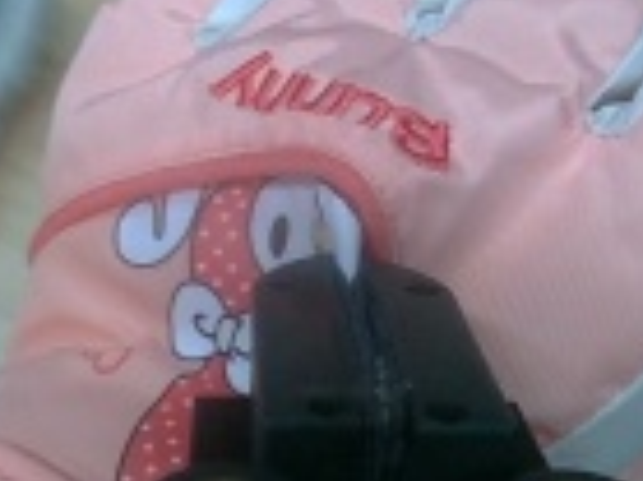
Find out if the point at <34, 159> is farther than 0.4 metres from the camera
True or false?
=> false
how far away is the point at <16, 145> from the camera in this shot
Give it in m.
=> 0.239 metres
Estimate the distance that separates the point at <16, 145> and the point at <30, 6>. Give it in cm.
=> 3.3 centimetres
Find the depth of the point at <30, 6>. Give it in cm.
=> 22.8 centimetres
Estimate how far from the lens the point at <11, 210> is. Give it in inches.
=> 9.0 inches
